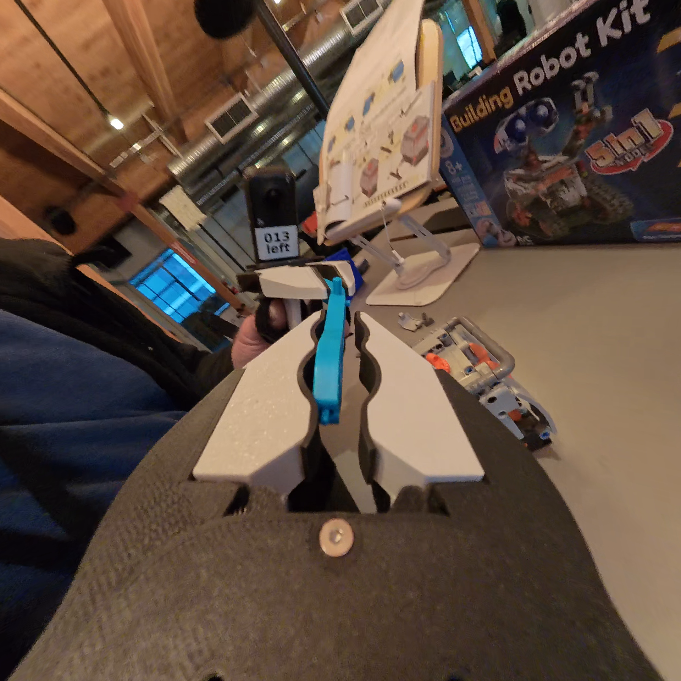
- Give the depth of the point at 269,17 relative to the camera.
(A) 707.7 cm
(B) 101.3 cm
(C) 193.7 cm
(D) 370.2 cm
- B
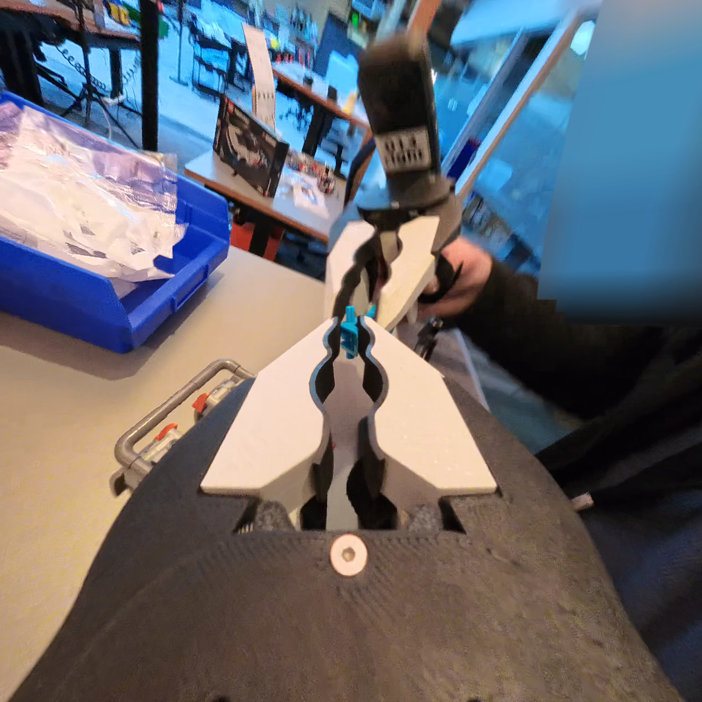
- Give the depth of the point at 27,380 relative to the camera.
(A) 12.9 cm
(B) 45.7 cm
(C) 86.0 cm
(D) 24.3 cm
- D
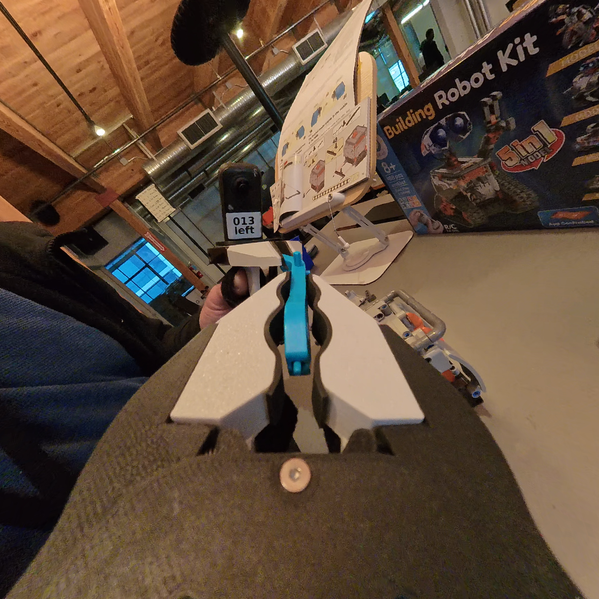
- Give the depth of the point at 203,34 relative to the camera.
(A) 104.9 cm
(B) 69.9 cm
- A
